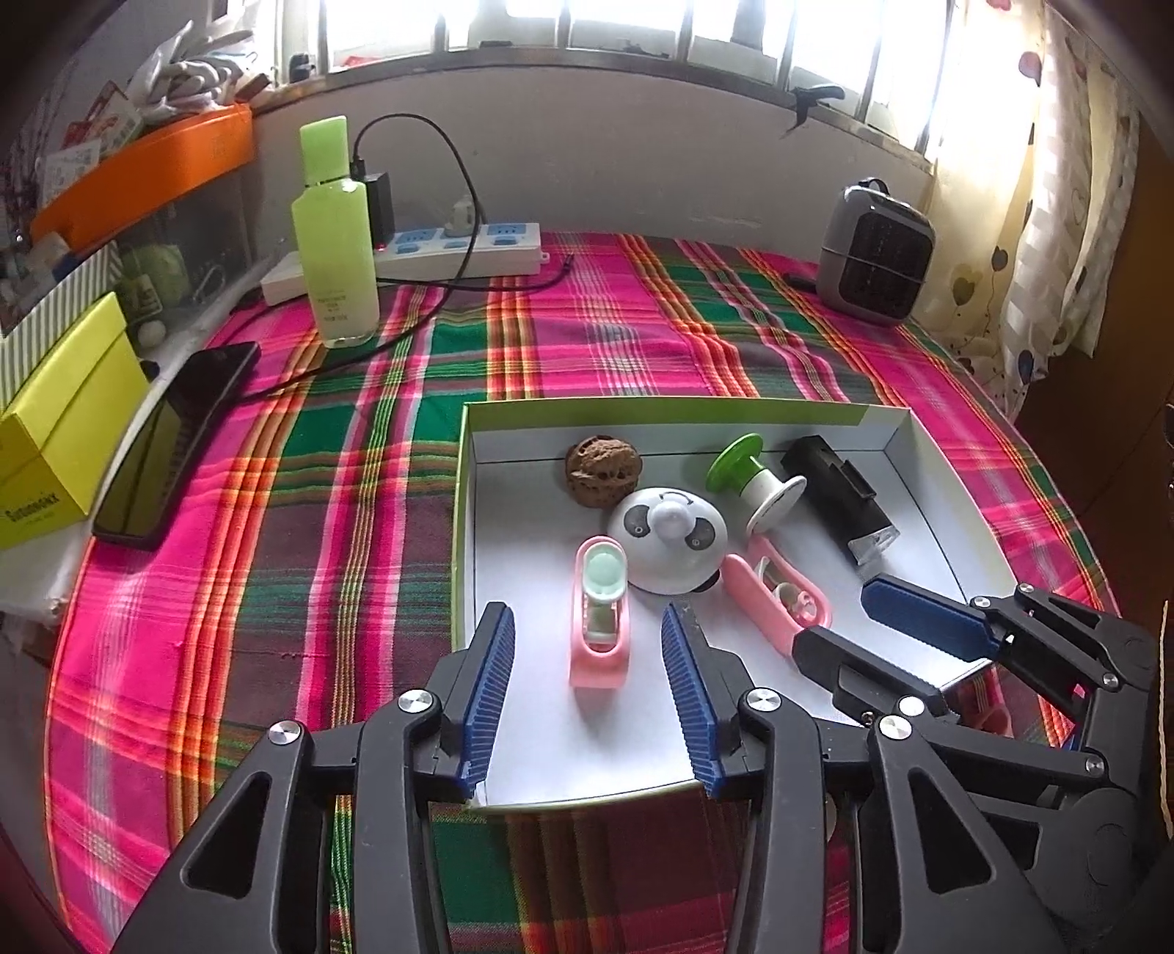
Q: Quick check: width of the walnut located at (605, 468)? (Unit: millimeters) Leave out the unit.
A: 30
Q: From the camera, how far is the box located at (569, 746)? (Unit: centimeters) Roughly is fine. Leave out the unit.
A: 13
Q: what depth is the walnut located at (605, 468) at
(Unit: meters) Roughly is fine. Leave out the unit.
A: 0.17
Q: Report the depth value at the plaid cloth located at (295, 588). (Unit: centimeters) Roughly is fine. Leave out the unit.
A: 15
